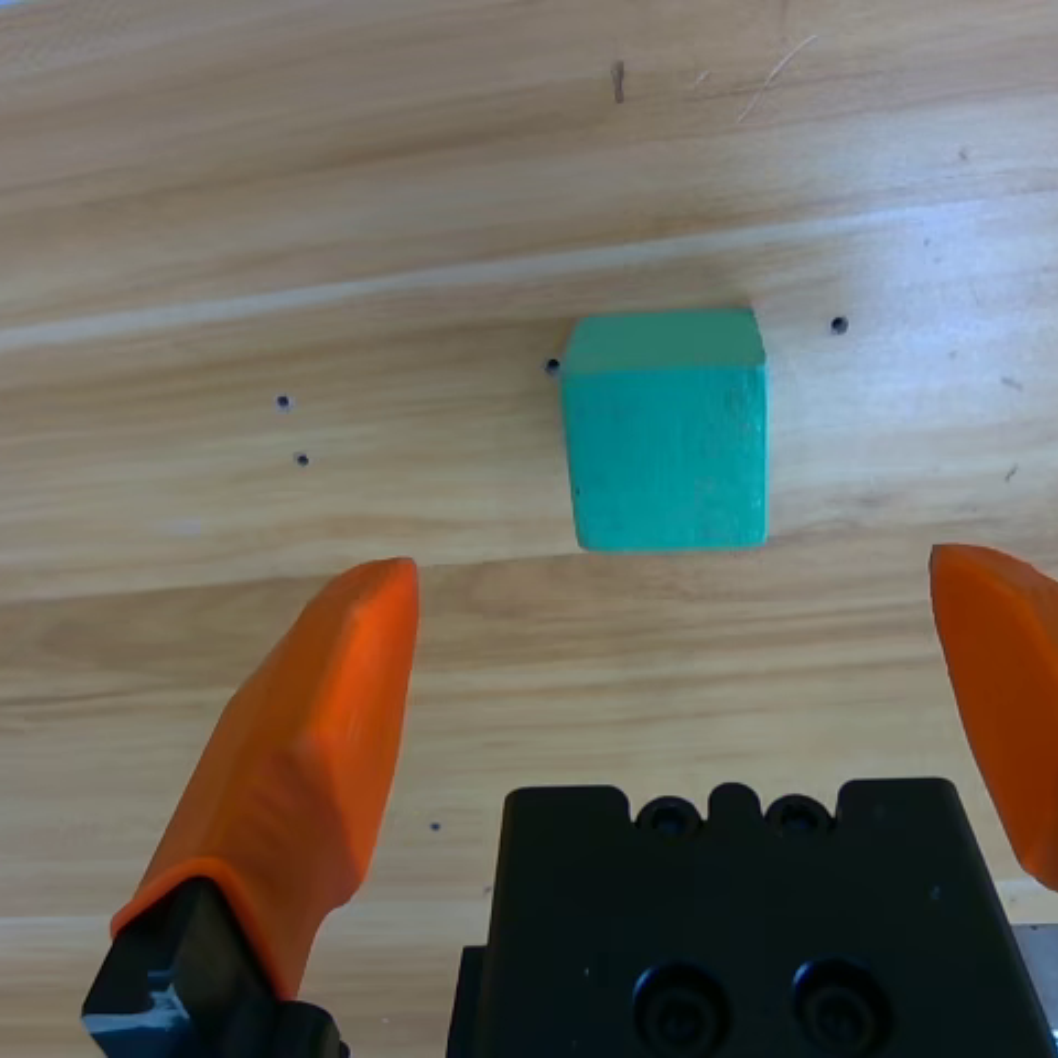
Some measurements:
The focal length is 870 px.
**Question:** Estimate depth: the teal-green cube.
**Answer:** roughly 16.9 cm

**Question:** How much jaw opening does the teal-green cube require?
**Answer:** roughly 3.9 cm

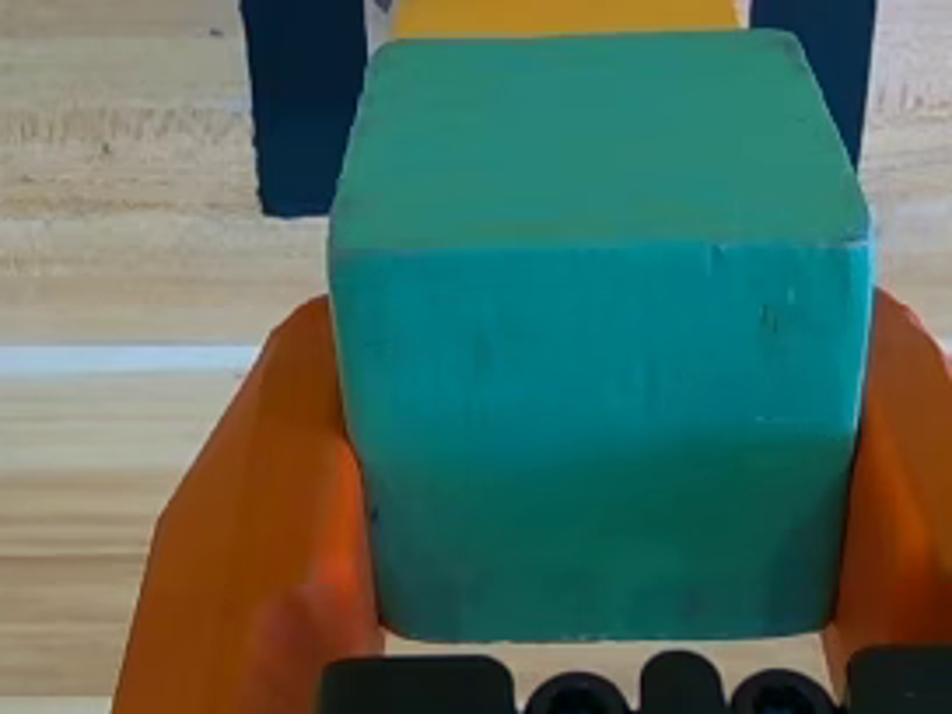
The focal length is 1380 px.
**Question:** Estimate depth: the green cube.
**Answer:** roughly 10.6 cm

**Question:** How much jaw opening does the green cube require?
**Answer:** roughly 4.1 cm

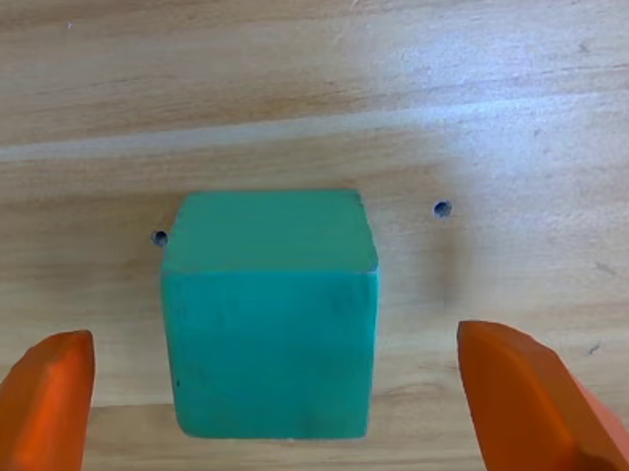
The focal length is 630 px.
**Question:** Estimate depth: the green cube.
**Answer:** roughly 11.5 cm

